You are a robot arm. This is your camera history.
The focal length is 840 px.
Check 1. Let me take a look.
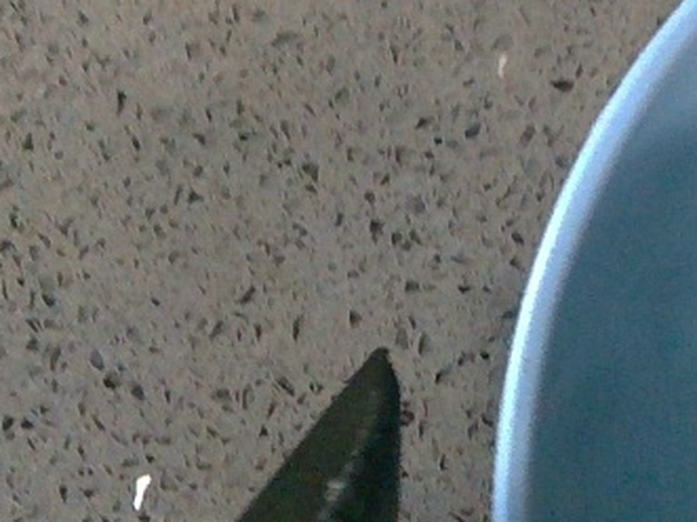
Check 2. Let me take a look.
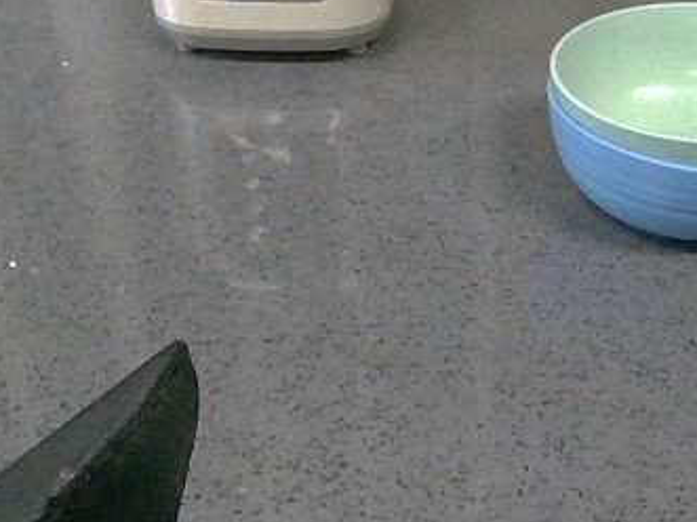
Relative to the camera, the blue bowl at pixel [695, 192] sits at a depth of 32.7 cm.
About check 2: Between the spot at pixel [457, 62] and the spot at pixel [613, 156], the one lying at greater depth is the spot at pixel [457, 62].
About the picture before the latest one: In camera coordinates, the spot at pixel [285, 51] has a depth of 13.3 cm.
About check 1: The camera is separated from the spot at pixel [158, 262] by 13.2 cm.
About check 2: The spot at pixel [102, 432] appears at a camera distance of 8.6 cm.
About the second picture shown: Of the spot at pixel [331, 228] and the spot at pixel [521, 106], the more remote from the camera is the spot at pixel [521, 106].
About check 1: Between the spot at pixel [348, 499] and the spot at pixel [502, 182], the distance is 6.2 cm.
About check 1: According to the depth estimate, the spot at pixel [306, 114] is 13.1 cm from the camera.
